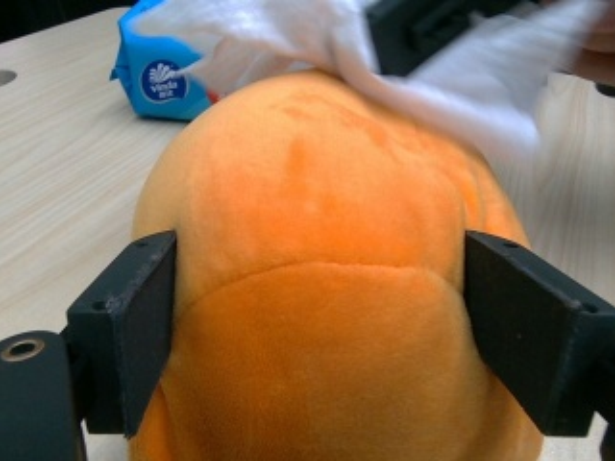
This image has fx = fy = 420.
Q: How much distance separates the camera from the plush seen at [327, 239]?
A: 79 millimeters
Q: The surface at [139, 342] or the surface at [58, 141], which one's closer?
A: The surface at [139, 342]
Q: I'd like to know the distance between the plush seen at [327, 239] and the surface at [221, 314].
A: 25 millimeters
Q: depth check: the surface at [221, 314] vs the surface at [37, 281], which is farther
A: The surface at [37, 281]
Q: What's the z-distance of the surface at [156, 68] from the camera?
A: 273 millimeters
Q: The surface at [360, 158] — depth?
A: 87 millimeters
